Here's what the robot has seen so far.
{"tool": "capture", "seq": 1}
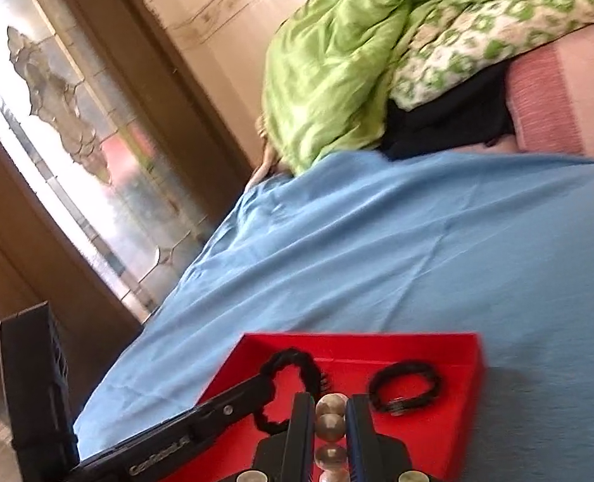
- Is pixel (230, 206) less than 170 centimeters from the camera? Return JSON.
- {"value": true}
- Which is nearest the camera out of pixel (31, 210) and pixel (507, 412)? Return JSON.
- {"value": "pixel (507, 412)"}
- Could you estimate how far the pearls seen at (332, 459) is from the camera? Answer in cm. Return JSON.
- {"value_cm": 10.6}
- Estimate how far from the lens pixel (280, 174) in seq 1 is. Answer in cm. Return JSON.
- {"value_cm": 83.8}
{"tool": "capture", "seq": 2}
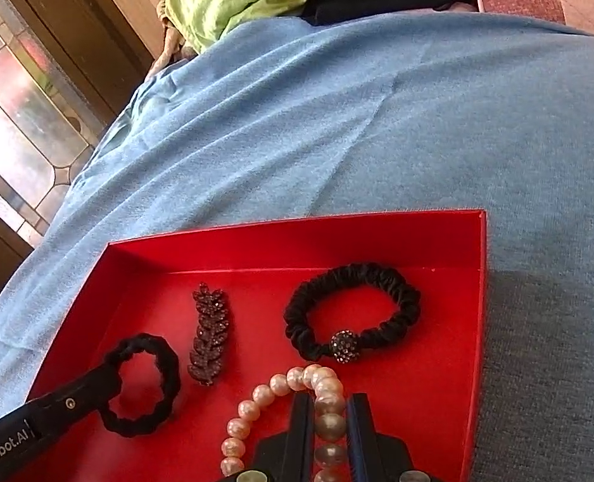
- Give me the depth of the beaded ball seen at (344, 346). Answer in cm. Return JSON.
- {"value_cm": 15.0}
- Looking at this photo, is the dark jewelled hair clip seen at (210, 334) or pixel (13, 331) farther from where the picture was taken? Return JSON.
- {"value": "pixel (13, 331)"}
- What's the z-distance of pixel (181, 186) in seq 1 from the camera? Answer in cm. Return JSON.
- {"value_cm": 110.9}
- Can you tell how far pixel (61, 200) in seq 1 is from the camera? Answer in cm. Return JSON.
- {"value_cm": 86.8}
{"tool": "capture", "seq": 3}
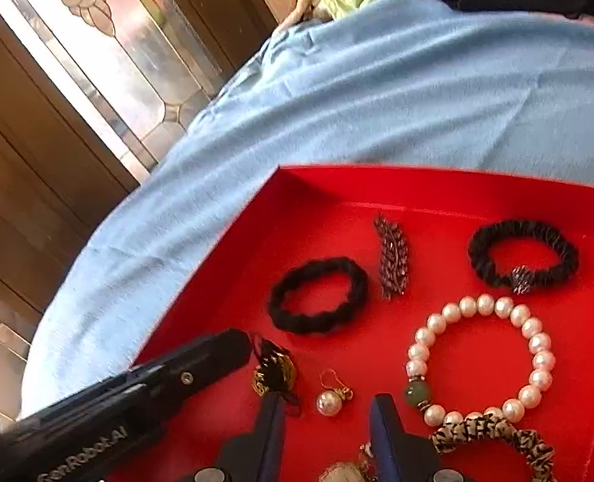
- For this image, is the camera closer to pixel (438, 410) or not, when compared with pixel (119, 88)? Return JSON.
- {"value": true}
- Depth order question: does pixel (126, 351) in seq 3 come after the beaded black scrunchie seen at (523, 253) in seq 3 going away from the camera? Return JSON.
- {"value": true}
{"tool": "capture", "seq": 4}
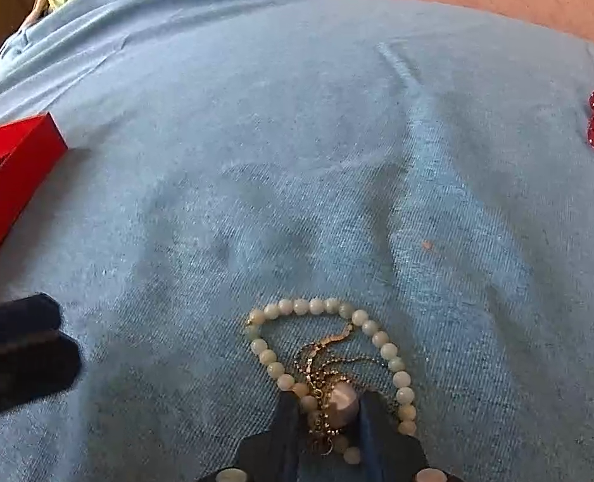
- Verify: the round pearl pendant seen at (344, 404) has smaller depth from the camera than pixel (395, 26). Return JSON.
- {"value": true}
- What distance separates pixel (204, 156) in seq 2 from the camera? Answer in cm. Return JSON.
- {"value_cm": 33.7}
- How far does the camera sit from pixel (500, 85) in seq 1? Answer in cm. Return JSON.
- {"value_cm": 51.6}
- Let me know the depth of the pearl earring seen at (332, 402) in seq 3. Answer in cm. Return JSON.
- {"value_cm": 16.6}
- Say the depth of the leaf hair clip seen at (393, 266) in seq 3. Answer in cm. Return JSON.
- {"value_cm": 20.8}
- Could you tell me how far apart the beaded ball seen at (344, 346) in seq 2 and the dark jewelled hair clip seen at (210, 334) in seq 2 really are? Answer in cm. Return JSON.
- {"value_cm": 7.4}
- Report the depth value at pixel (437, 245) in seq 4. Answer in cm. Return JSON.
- {"value_cm": 15.1}
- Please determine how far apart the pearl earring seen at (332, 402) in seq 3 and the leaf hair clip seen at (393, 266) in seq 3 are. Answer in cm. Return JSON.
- {"value_cm": 8.2}
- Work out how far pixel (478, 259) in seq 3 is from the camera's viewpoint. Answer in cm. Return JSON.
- {"value_cm": 18.5}
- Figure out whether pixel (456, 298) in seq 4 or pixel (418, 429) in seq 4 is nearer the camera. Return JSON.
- {"value": "pixel (418, 429) in seq 4"}
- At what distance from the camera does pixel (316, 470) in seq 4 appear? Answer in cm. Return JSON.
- {"value_cm": 10.4}
